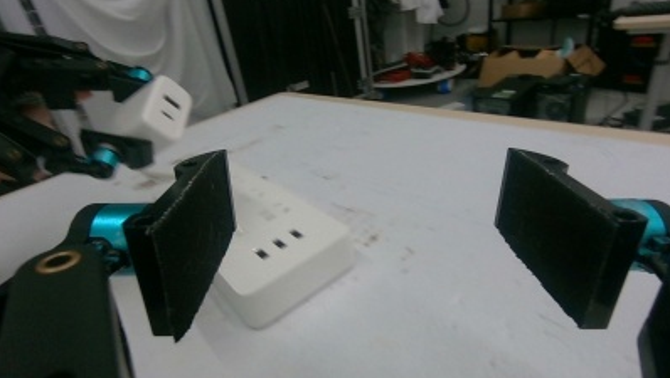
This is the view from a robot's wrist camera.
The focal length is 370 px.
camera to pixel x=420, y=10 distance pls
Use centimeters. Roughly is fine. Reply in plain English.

Close to 268 centimeters.

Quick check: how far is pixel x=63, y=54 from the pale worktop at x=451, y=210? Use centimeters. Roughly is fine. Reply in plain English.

Looks like 31 centimeters.

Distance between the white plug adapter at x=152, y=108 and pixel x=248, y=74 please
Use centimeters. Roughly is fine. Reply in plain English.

Roughly 181 centimeters in a straight line.

